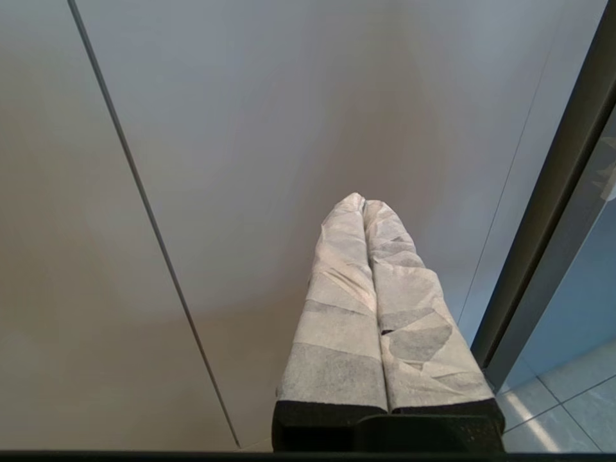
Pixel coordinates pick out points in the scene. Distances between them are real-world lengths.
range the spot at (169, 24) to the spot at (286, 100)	11.3 cm.
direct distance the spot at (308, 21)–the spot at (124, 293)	31.9 cm.
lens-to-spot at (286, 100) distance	37.6 cm.
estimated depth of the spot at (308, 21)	34.0 cm.
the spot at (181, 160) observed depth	37.3 cm.
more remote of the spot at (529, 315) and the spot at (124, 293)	The spot at (529, 315).
